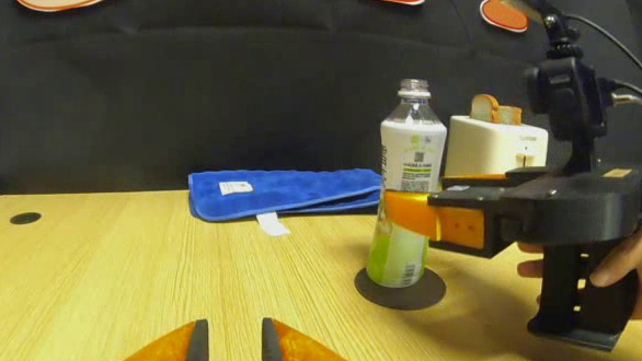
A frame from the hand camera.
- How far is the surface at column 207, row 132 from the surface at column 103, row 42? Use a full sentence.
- In the real scene, the surface at column 207, row 132 and the surface at column 103, row 42 are separated by 0.254 m, point to point.
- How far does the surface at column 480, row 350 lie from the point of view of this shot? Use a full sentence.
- In this image, the depth of the surface at column 480, row 350 is roughly 0.236 m.
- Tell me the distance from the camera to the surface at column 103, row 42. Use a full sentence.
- By my estimate, the surface at column 103, row 42 is 0.448 m from the camera.
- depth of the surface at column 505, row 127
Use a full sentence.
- The depth at the surface at column 505, row 127 is 0.458 m.
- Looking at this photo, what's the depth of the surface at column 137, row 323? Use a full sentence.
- From where the picture was taken, the surface at column 137, row 323 is about 0.246 m away.
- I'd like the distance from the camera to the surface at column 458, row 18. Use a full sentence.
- The surface at column 458, row 18 appears at a camera distance of 0.561 m.
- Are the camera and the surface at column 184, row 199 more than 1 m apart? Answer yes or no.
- no
